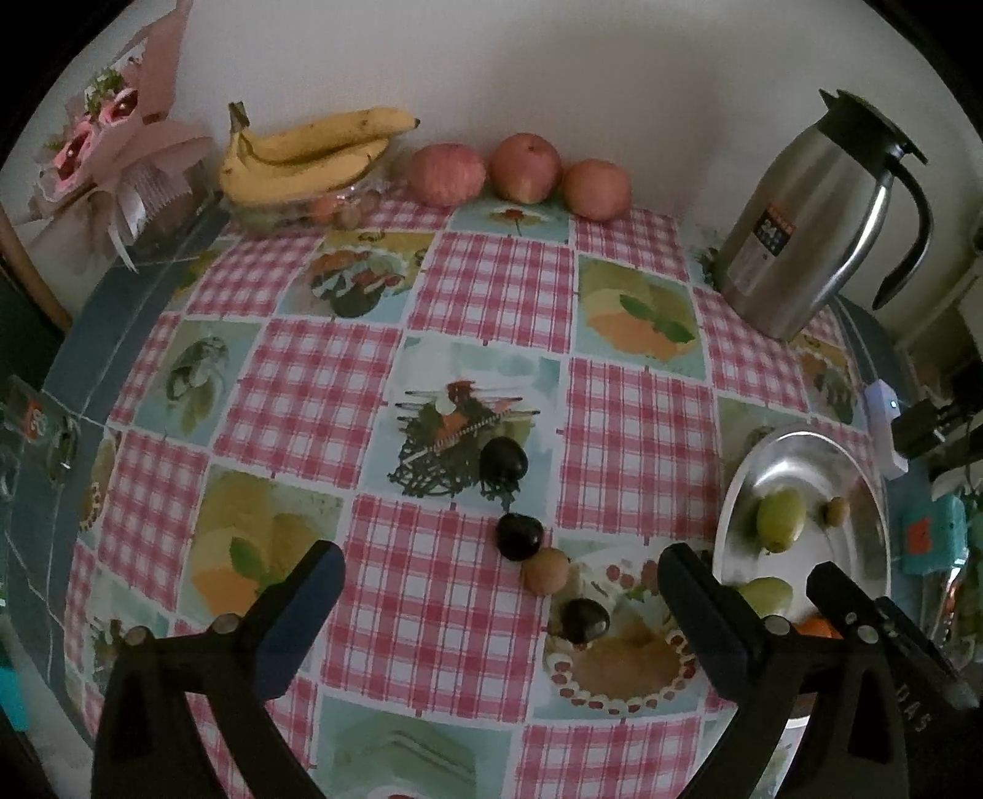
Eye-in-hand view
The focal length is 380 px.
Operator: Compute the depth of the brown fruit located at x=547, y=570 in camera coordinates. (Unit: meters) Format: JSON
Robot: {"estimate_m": 0.188}
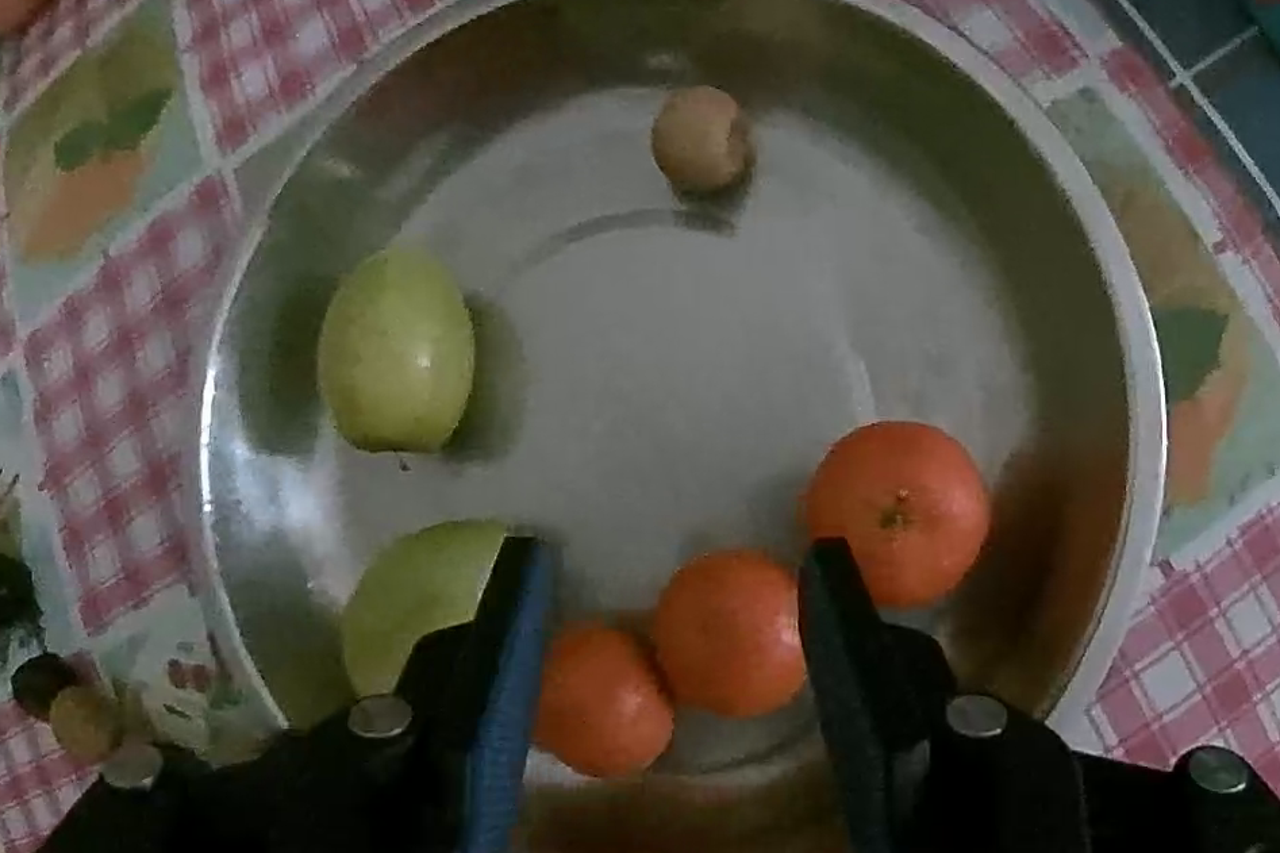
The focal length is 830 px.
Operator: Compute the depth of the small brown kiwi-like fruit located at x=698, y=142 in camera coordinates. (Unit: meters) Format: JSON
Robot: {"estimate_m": 0.195}
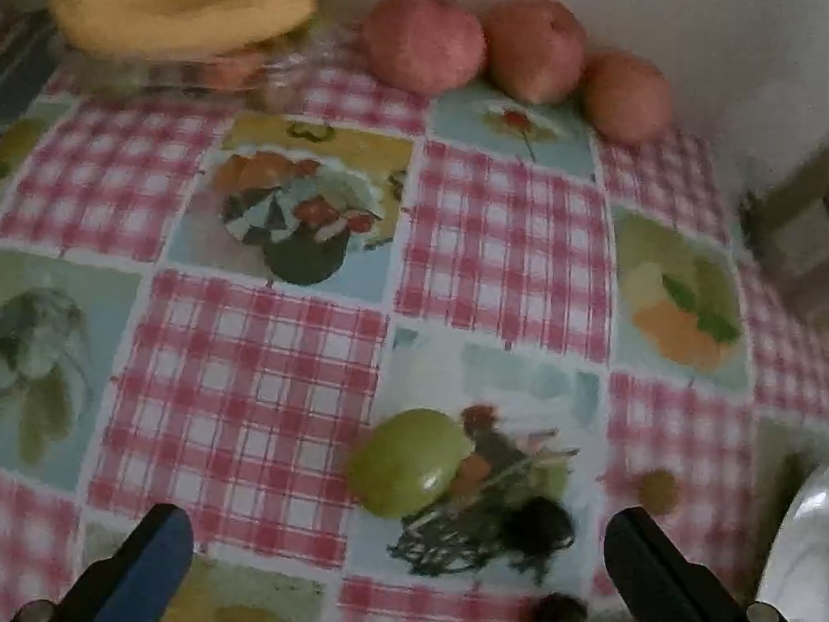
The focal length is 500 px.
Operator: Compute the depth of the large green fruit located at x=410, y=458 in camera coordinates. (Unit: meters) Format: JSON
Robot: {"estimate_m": 0.188}
